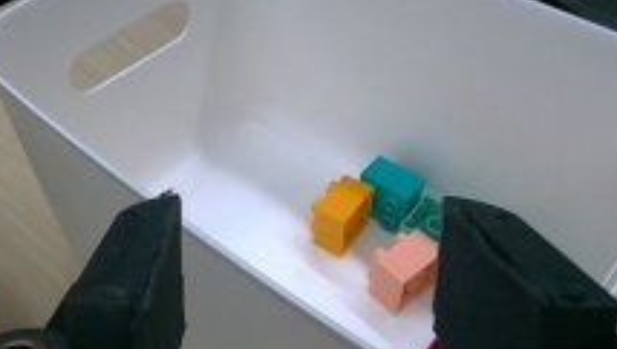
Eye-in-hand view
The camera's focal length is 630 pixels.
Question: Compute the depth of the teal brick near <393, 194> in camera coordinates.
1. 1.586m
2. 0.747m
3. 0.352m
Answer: 3. 0.352m

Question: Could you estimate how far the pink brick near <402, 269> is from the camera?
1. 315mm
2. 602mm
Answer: 1. 315mm

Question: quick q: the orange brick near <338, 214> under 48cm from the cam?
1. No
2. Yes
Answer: 2. Yes

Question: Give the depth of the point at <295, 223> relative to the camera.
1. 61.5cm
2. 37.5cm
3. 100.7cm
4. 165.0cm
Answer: 2. 37.5cm

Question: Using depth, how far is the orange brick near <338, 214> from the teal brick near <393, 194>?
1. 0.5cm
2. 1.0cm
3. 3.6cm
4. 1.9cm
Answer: 3. 3.6cm

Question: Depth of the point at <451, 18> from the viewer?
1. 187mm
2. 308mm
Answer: 2. 308mm

